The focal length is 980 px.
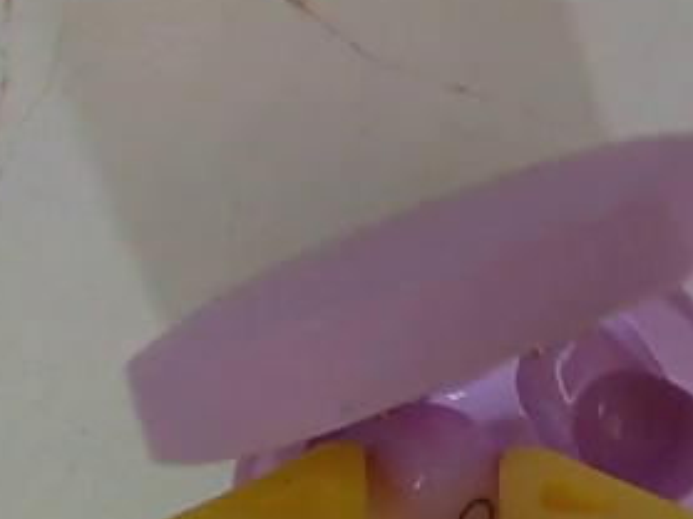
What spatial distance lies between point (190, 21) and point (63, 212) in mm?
27

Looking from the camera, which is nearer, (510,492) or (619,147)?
(510,492)

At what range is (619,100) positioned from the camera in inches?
4.87

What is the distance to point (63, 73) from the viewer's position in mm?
118

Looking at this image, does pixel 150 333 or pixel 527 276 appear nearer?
pixel 527 276

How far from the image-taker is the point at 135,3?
0.118 metres

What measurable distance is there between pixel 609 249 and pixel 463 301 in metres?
0.012

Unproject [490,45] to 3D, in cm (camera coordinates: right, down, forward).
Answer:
(1.8, -2.7, 12.2)

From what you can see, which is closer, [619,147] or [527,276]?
[527,276]

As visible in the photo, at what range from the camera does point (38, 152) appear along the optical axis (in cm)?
11.9

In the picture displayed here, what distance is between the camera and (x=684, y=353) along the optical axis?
11.7 centimetres

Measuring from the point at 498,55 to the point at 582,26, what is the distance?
0.012 meters

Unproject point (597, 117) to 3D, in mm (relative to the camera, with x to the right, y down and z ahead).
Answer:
(33, -18, 124)

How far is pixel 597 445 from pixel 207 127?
0.059 metres

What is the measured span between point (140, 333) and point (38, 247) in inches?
0.62

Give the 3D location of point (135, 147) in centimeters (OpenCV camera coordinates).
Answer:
(-2.5, -1.4, 11.9)

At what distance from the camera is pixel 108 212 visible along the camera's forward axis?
120 mm

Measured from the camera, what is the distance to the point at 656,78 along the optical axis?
0.406ft

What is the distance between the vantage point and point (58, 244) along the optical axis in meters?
0.120

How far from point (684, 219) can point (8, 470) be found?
8.6cm

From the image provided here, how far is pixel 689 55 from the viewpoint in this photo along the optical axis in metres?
0.124
